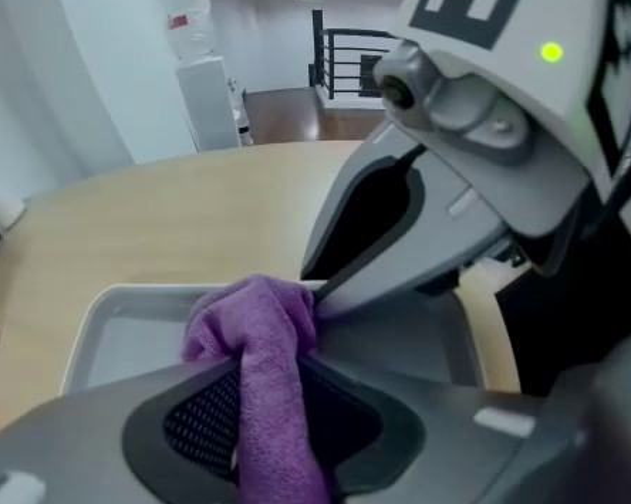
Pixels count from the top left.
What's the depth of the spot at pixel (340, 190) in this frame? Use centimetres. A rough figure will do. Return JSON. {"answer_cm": 13}
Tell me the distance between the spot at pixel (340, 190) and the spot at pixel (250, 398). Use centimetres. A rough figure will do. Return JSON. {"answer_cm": 12}
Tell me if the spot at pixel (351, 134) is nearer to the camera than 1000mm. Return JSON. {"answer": false}
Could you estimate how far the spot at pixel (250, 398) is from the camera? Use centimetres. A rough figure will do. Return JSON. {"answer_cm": 7}
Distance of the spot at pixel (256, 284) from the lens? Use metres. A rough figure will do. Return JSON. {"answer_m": 0.10}
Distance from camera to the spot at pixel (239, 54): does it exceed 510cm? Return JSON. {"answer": false}
